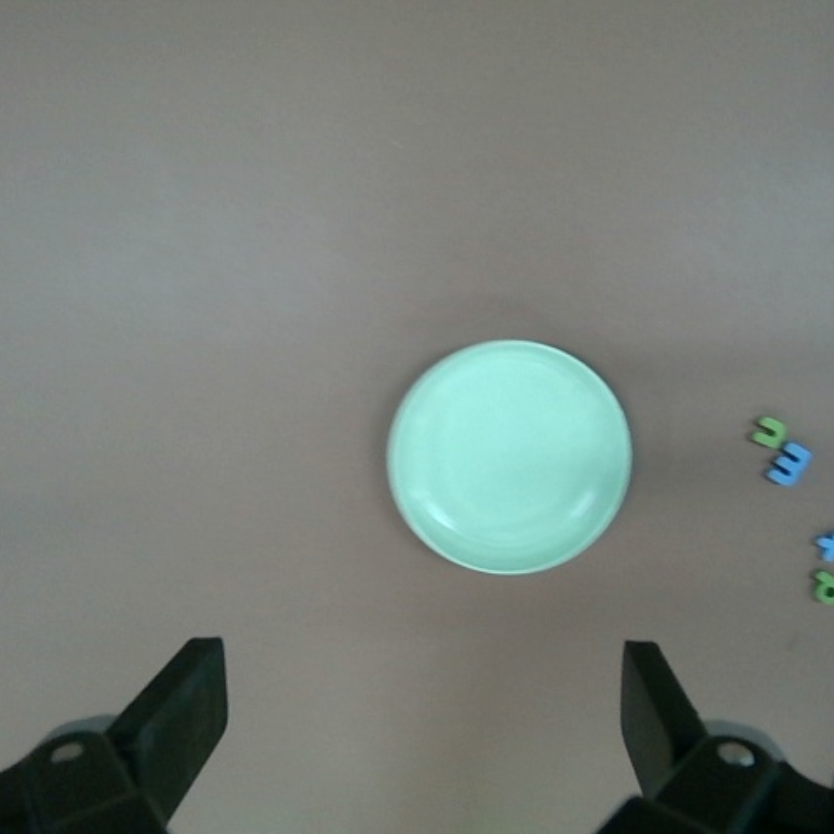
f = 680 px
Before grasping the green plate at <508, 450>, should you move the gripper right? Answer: yep
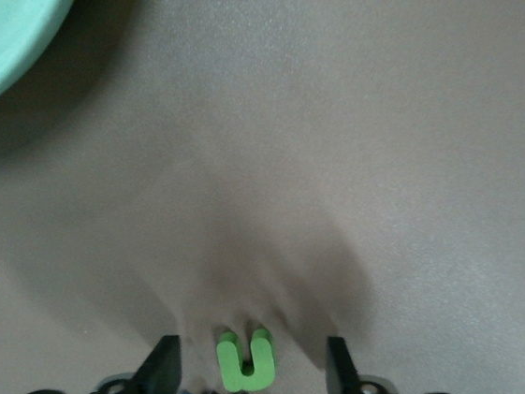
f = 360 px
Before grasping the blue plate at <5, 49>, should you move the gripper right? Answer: nope
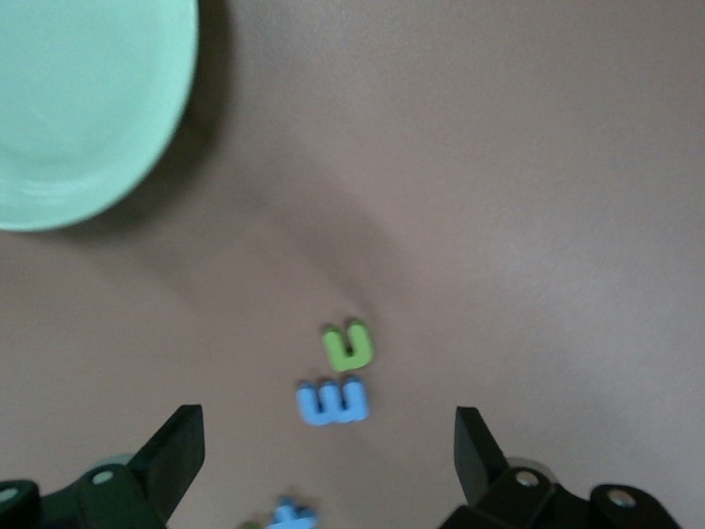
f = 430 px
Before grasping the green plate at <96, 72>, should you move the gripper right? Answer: nope
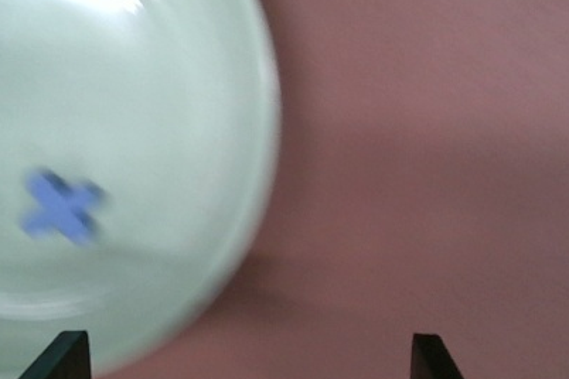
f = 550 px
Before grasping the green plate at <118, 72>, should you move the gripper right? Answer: nope
